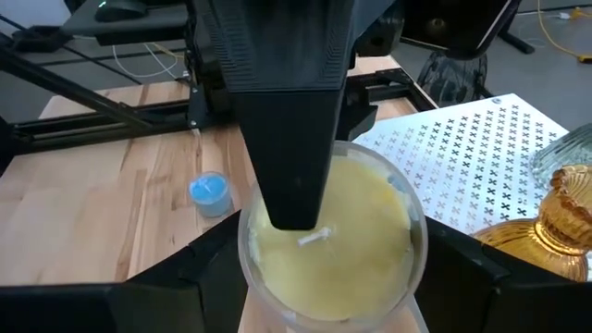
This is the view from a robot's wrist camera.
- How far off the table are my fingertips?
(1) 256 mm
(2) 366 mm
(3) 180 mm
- 1
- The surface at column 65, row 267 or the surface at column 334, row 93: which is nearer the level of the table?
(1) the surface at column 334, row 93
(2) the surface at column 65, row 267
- 2
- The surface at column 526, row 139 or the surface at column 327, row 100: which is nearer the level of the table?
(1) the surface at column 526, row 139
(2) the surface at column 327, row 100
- 1
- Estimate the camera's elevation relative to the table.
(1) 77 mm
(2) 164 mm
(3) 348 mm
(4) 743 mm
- 3
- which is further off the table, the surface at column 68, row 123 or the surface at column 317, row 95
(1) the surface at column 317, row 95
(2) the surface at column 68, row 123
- 1
